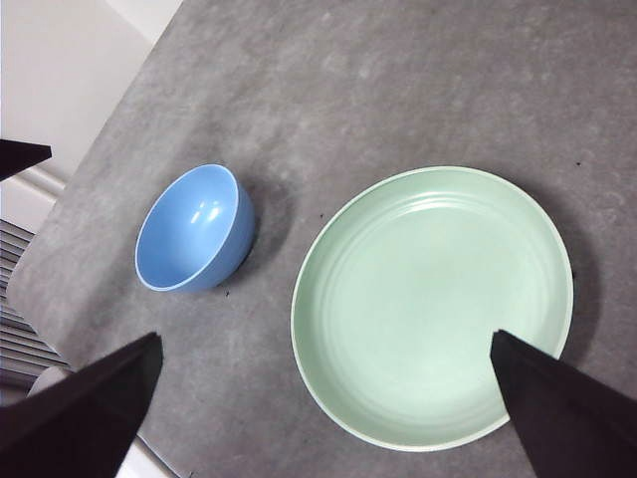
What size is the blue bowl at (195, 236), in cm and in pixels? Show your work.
Real size: about 13.1 cm
Edges: (145, 284), (242, 187)
Size in the image = sqrt((242 - 145)^2 + (284 - 187)^2) = 137 px
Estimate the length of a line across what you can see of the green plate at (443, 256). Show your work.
Real size: about 19.5 cm
Edges: (338, 422), (521, 190)
Size in the image = sqrt((521 - 338)^2 + (422 - 190)^2) = 295 px
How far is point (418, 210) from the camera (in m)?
0.354
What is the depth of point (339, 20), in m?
0.539
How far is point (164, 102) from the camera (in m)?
0.699
